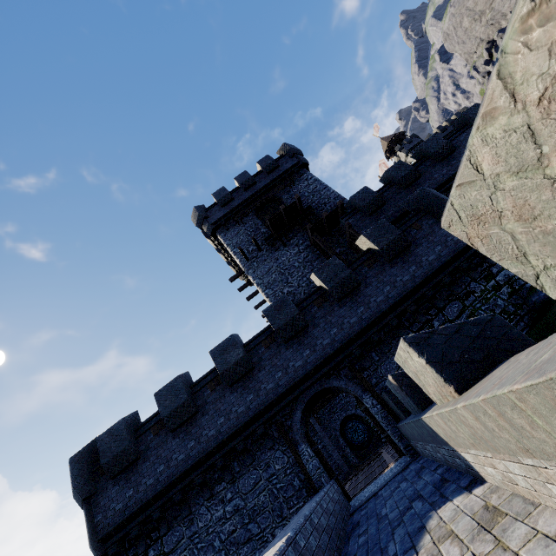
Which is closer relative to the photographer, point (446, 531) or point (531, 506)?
point (531, 506)

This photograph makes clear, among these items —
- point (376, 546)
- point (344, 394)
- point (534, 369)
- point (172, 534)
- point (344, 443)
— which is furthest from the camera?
point (344, 394)

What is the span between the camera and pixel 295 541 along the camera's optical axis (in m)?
4.66

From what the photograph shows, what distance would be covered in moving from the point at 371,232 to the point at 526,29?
12873mm

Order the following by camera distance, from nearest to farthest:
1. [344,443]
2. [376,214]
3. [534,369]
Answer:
[534,369], [376,214], [344,443]

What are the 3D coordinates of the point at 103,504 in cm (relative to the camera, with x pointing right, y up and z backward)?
(-702, -912, -1120)

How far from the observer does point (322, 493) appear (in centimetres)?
798

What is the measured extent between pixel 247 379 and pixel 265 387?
0.92 meters

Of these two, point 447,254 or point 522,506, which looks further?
point 447,254

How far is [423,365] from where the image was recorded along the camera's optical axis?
3982mm

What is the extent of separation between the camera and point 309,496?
32.4ft

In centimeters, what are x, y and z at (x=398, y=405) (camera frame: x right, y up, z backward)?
(382, -404, -882)

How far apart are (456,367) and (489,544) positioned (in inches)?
70.0

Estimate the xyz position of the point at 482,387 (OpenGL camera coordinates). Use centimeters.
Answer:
(213, -114, -289)

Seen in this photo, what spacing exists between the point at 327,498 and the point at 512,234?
9284mm

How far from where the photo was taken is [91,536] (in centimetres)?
1066

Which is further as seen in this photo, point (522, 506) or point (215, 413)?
point (215, 413)

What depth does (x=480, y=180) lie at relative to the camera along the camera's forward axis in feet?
4.61

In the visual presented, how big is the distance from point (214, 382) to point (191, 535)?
5.32m

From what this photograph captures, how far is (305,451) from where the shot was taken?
411 inches

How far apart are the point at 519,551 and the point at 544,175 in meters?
3.26

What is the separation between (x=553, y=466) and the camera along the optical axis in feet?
6.81

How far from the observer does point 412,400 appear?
6254 millimetres
